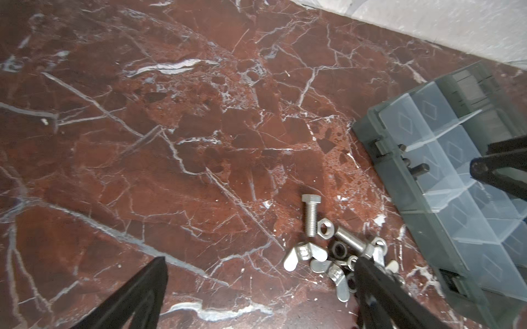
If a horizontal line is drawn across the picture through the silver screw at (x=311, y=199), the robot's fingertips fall below it.
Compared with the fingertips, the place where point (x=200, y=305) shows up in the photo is lower.
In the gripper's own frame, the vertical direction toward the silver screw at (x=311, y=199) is down.
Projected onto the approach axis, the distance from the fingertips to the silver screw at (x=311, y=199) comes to 5.2 in.
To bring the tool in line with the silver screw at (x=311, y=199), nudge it right.
